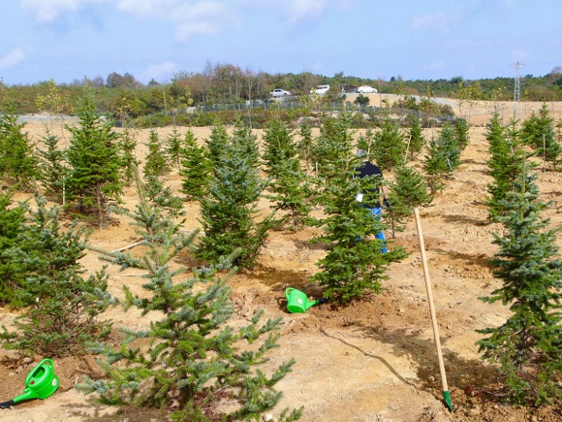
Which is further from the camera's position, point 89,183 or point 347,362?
point 89,183

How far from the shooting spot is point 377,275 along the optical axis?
27.0ft

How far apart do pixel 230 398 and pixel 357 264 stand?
426 cm

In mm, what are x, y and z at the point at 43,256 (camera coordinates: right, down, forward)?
(-2954, 577, 6848)

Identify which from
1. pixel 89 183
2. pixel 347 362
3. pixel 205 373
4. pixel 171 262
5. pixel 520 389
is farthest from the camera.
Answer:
pixel 89 183

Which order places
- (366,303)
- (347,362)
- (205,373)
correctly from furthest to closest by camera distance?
(366,303)
(347,362)
(205,373)

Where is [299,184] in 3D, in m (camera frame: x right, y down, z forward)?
(0.62, -0.81, 16.52)

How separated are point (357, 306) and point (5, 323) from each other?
217 inches

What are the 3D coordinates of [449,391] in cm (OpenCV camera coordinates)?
(189, 203, 570)

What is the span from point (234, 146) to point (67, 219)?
627 cm

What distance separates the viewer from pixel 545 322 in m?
5.26

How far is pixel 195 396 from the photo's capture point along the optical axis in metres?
4.15

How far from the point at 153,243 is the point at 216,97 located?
55.8 meters

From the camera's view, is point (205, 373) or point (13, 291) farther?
point (13, 291)

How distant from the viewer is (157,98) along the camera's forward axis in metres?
55.3

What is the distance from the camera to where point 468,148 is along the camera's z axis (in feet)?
95.4

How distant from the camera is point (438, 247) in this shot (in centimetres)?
1187

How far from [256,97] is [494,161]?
5205 centimetres

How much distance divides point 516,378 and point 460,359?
1.46m

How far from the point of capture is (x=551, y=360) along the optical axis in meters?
5.11

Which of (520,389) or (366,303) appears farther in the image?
(366,303)

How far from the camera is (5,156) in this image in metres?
16.7

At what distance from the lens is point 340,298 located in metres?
8.70
